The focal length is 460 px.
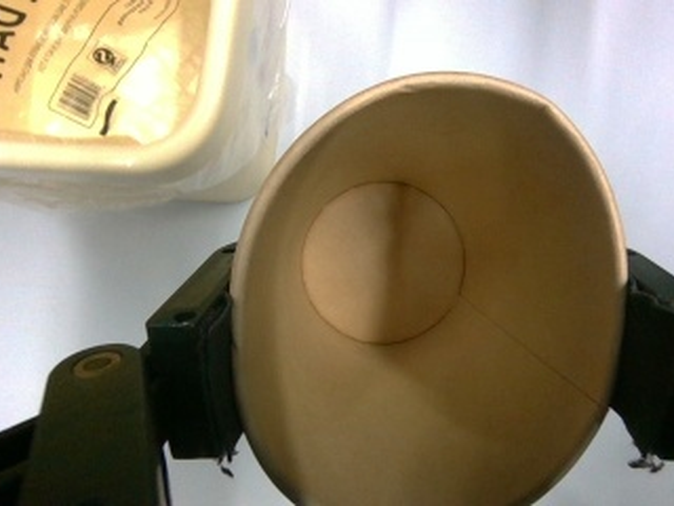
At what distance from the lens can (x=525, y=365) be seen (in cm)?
9.3

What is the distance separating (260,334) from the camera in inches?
3.35

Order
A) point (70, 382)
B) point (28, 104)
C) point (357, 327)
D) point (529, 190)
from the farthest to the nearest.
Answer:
point (28, 104), point (357, 327), point (529, 190), point (70, 382)

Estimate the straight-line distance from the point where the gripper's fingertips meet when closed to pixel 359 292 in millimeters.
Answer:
40

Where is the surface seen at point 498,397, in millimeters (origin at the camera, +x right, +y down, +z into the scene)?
(34, 31, 94)

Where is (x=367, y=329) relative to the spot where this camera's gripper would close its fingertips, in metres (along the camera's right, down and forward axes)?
(-0.010, 0.018, 0.039)

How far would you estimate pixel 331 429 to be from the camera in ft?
0.308

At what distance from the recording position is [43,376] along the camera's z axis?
288mm

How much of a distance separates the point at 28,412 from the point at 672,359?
332 millimetres

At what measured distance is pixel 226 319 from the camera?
2.91 inches

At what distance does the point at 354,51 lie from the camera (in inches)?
11.16

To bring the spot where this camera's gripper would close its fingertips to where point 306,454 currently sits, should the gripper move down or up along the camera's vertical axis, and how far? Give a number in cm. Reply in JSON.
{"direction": "down", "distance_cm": 2.9}

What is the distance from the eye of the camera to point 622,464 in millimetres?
281

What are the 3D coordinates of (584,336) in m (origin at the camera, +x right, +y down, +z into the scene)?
(0.046, 0.016, 0.081)

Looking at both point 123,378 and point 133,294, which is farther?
point 133,294

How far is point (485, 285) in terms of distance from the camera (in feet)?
0.404

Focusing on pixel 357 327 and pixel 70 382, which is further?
pixel 357 327

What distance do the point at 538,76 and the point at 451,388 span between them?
0.248 meters

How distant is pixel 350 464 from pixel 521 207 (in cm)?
6.1

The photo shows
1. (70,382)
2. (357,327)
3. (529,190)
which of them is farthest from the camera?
(357,327)

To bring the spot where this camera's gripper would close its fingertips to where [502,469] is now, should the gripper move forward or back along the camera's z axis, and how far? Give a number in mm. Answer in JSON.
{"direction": "back", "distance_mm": 31}

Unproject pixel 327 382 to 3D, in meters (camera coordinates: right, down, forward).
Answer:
(-0.002, 0.031, 0.108)

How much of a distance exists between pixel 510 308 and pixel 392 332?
52 millimetres

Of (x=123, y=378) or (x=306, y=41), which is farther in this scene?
(x=306, y=41)

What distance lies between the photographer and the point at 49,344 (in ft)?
0.943

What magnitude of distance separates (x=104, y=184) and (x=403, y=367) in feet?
0.368
